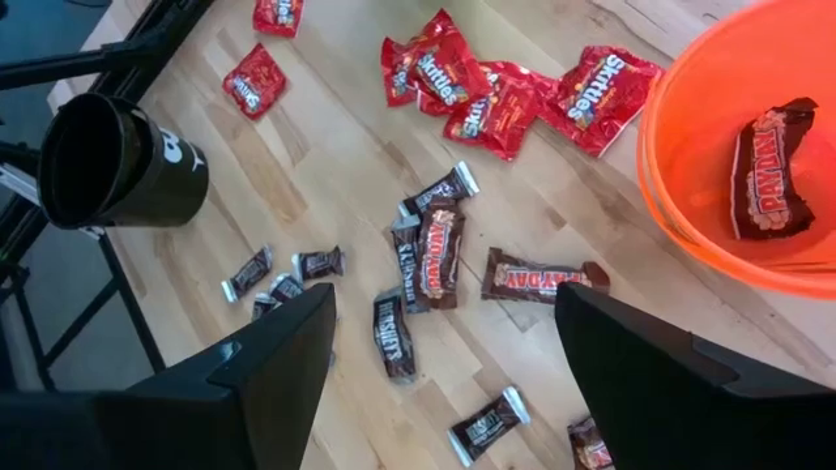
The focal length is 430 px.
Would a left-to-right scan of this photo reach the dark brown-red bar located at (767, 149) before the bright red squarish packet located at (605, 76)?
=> No.
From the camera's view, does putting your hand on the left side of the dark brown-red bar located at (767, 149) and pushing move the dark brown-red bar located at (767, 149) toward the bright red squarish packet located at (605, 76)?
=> No.
